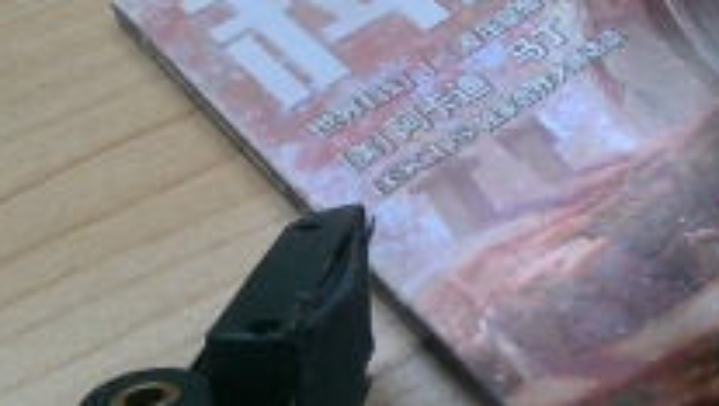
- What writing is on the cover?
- mostly Chinese characters
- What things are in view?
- a magazine and a black gripper part
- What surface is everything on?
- a light wooden table
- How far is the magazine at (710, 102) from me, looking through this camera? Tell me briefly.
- About 13.1 cm.
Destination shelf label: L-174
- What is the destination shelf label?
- L-174
